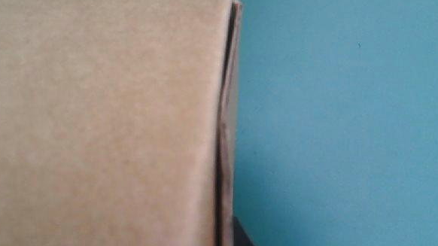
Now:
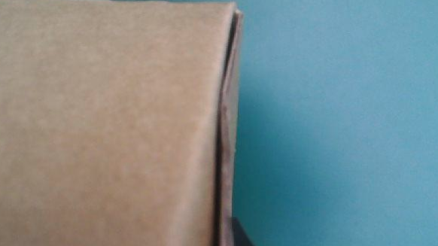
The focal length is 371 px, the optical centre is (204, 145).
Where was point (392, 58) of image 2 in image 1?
[393, 88]
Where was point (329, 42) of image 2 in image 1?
[347, 73]
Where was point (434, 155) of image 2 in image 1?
[424, 161]
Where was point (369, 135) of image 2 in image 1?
[375, 142]
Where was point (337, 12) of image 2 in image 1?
[354, 52]
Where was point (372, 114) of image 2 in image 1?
[378, 127]
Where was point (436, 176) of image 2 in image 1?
[426, 177]
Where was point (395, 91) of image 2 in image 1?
[395, 111]
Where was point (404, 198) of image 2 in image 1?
[401, 193]
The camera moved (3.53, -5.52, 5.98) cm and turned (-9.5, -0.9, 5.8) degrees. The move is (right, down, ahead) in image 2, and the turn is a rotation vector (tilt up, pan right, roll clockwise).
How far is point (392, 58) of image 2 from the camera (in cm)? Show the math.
Match in image 1: (393, 88)
Lens distortion: small
Corrected for the turn = (393, 88) rotated by (9.5, 0.9, -5.8) degrees = (399, 2)
Disparity in y = 2 - 58 = -56 px
Pixels from centre = 2 - 145 = -143 px
Depth = (focal length × move down - pixels from centre × move ahead) / disparity = (371 × (-5.52) - (-143) × 5.98) / (-56) = (-2047.92 - (-855.14)) / (-56) = -1192.78 / (-56) = 21.3 cm
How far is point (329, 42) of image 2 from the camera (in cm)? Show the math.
Match in image 1: (347, 73)
Lens distortion: small
Corrected for the turn = (347, 73) rotated by (9.5, 0.9, -5.8) degrees = (350, -10)
Disparity in y = -10 - 42 = -52 px
Pixels from centre = -10 - 145 = -155 px
Depth = (focal length × move down - pixels from centre × move ahead) / disparity = (371 × (-5.52) - (-155) × 5.98) / (-52) = (-2047.92 - (-926.9)) / (-52) = -1121.02 / (-52) = 21.6 cm
